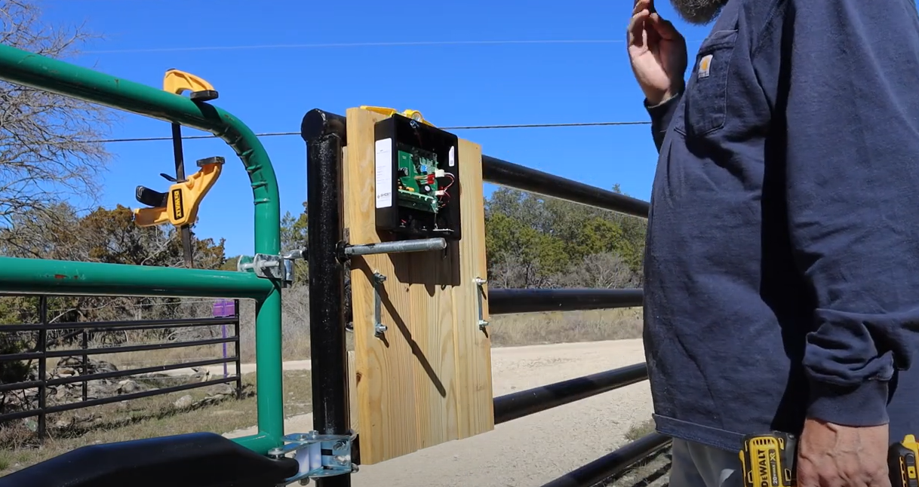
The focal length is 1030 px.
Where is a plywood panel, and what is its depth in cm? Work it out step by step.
Location: (418, 320)
Endpoints: (382, 117), (426, 445)
Size in the image = √((426 − 382)² + (445 − 117)²) = 331 px
Real size ≈ 59.6 cm
Depth = focal length × real size ÷ size in the image = 1030 × 59.6 ÷ 331 = 185.5 cm
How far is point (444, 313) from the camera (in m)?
1.94
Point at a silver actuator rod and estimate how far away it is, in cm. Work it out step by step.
Location: (397, 246)
Endpoints: (345, 251), (446, 243)
Size in the image = √((446 − 345)² + (251 − 243)²) = 101 px
Real size ≈ 16.8 cm
Depth = focal length × real size ÷ size in the image = 1030 × 16.8 ÷ 101 = 171.3 cm
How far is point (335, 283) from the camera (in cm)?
175.7
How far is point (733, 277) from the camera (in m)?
1.54
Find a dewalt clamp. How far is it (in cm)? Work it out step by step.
Location: (196, 93)
Endpoints: (185, 71), (185, 264)
Size in the image = 264 − 71 = 193 px
Real size ≈ 30.9 cm
Depth = focal length × real size ÷ size in the image = 1030 × 30.9 ÷ 193 = 164.9 cm
